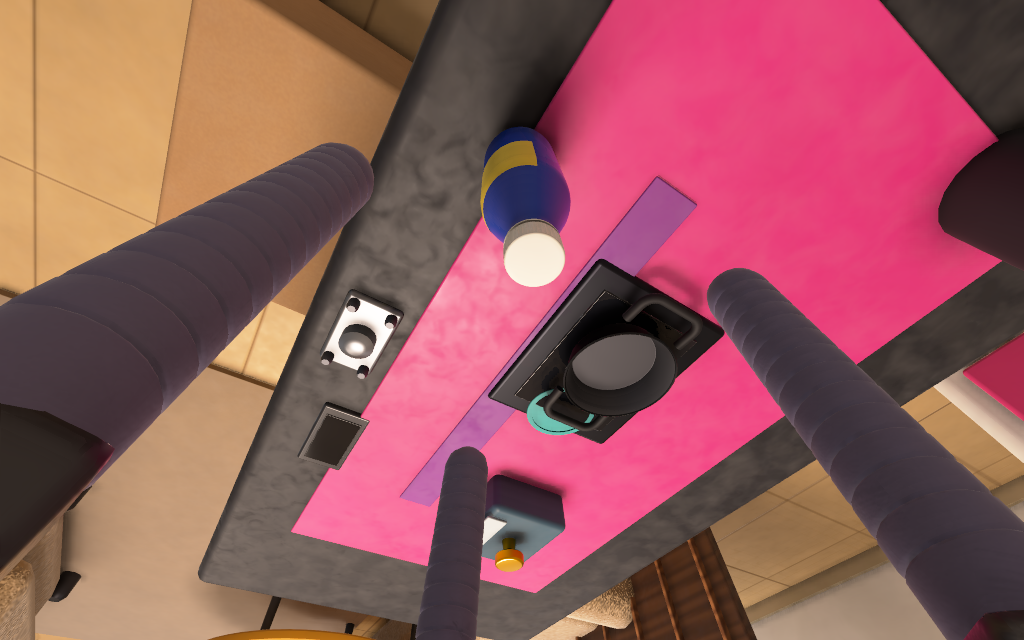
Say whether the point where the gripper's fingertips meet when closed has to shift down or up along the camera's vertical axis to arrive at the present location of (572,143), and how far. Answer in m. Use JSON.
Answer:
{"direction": "up", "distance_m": 0.146}

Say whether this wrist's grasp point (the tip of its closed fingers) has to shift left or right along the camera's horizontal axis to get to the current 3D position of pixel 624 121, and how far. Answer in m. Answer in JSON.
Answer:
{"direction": "right", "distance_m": 0.089}

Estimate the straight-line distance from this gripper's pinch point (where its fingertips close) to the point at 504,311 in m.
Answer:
0.306

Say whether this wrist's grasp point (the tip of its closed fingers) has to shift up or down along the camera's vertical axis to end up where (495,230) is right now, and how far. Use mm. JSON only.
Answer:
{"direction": "up", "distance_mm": 56}

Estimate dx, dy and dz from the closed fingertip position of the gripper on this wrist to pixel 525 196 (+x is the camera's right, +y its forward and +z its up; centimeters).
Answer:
(0.6, 10.5, 7.2)

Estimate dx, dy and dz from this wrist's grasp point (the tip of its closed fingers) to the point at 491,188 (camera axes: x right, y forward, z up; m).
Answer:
(-0.014, 0.126, 0.083)

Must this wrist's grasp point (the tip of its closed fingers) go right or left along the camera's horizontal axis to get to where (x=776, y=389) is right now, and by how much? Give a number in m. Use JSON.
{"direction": "right", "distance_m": 0.056}

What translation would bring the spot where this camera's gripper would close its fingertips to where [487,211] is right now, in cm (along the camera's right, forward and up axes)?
(-1.7, 13.0, 6.9)

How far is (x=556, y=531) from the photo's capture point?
1.975 feet

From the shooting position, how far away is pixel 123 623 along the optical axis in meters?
2.584

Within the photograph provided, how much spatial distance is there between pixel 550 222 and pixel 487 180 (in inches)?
2.46

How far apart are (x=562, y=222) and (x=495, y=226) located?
41mm

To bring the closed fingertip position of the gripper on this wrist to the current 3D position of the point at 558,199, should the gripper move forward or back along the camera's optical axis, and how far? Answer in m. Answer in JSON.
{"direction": "forward", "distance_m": 0.117}

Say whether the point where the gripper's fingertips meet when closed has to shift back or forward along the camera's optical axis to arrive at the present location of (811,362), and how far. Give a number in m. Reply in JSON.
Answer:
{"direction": "back", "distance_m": 0.053}

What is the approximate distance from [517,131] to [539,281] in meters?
0.164

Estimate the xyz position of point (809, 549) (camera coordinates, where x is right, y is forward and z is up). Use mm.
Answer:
(1641, 2360, -1266)

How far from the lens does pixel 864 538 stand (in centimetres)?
230.8

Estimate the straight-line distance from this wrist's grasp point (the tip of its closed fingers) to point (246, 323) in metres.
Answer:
0.090

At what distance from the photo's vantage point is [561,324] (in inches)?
17.72

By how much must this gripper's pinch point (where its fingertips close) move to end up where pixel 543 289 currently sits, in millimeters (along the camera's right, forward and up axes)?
(30, 292, 32)
